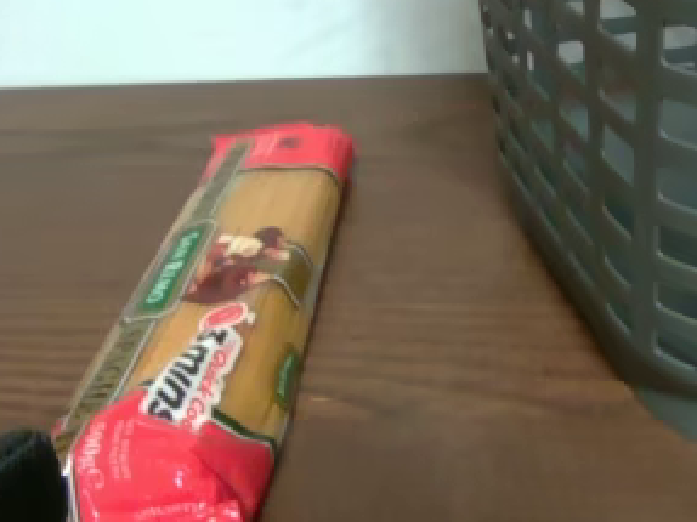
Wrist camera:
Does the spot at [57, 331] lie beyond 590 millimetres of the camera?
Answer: No
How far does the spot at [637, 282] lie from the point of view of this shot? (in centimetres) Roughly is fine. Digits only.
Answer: 28
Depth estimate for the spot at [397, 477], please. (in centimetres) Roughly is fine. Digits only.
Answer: 31
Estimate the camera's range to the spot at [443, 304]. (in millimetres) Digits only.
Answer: 383
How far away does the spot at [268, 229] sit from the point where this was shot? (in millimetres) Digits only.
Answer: 391
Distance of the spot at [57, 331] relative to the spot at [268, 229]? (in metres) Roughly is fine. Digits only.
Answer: 0.11
